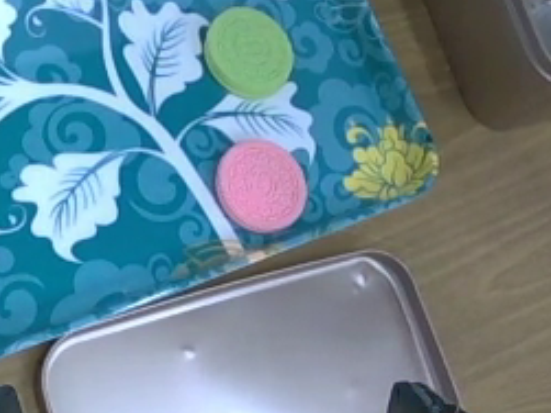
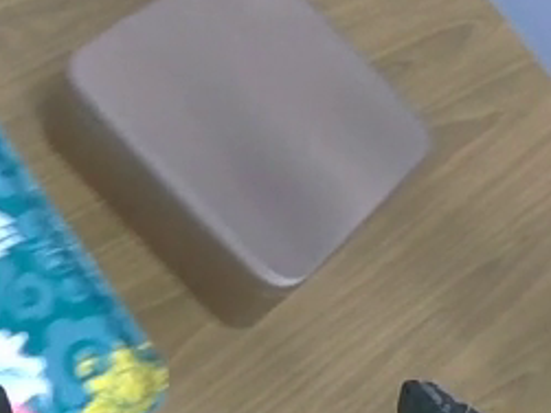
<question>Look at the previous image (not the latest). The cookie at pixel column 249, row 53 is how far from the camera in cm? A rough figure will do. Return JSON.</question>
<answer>{"result_cm": 41}</answer>
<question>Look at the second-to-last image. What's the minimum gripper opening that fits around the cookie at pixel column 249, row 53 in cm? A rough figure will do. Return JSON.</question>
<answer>{"result_cm": 4}</answer>
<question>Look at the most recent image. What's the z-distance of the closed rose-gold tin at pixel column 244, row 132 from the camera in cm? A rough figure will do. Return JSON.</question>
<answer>{"result_cm": 50}</answer>
